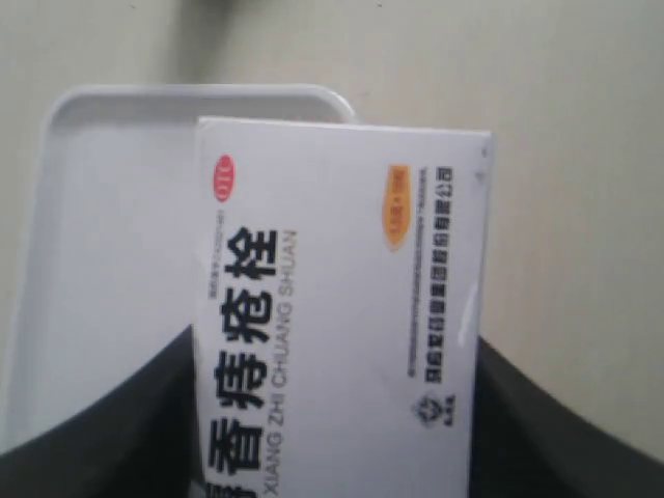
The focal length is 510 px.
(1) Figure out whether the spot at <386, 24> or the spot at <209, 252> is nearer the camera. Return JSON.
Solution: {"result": "spot at <209, 252>"}
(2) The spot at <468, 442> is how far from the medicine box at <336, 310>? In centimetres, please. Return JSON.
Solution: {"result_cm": 3.0}
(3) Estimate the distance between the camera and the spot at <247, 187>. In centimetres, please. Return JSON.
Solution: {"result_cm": 8.8}
